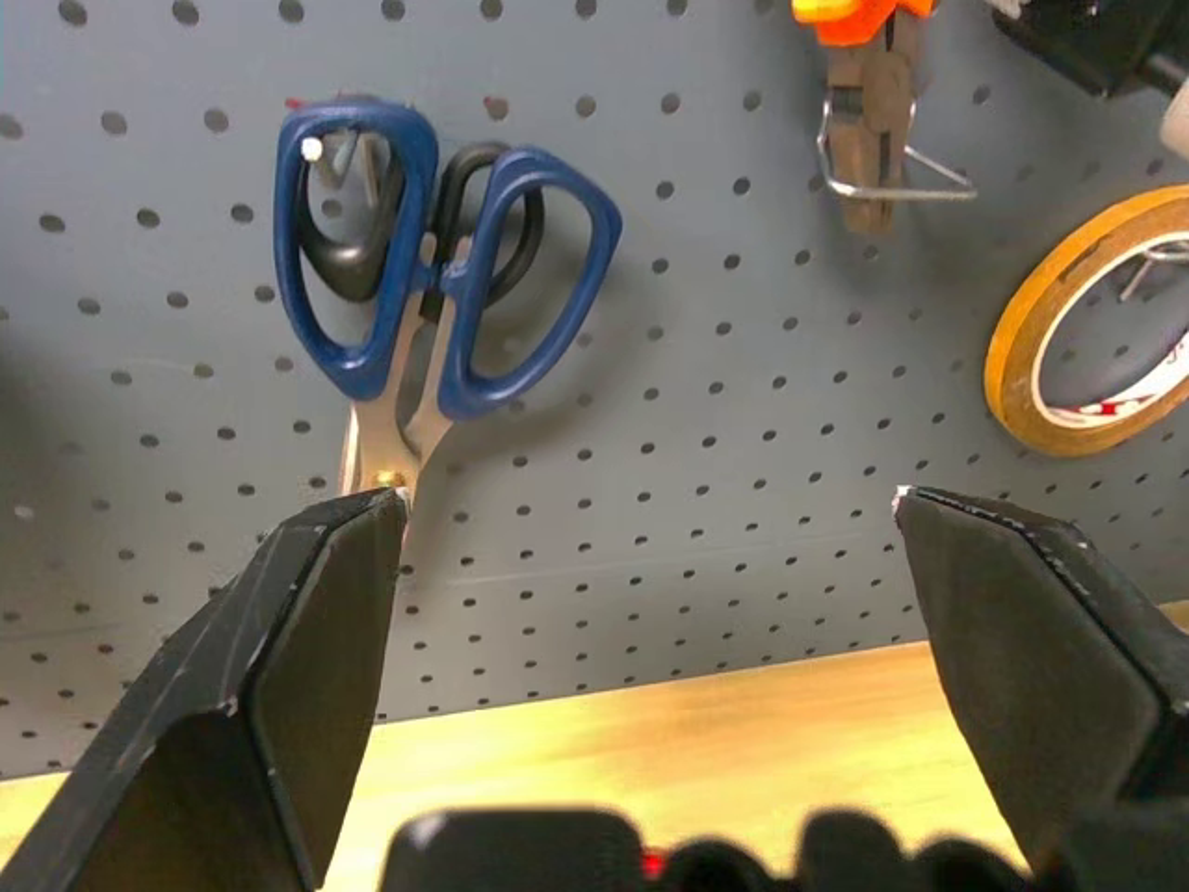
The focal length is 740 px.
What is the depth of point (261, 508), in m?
0.27
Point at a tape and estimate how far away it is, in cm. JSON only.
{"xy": [1145, 222], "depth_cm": 24.6}
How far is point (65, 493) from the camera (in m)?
0.25
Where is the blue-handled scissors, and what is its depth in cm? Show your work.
Location: (422, 288)
Edge pixels: (278, 268), (559, 358)
Span in the image = √((559 - 278)² + (358 - 268)²) = 295 px
True span ≈ 8.0 cm
Depth = focal length · true span / span in the image = 740 · 8.0 / 295 = 20.1 cm
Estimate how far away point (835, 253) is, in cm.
24.3
